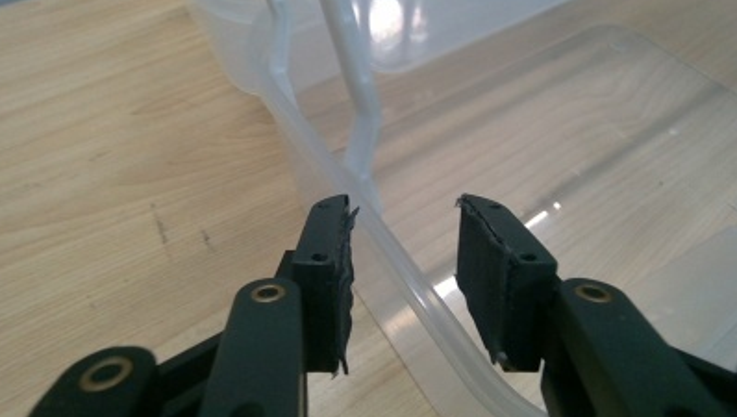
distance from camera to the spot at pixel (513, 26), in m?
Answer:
0.326
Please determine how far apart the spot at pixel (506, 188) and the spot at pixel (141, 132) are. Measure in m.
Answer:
0.236
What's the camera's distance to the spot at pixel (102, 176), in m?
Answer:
0.241
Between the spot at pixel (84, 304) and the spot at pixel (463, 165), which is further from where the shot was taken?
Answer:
spot at pixel (463, 165)
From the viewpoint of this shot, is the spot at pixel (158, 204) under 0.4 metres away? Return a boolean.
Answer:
True
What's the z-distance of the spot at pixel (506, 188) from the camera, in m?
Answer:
0.241
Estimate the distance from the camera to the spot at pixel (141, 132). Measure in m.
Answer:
0.261
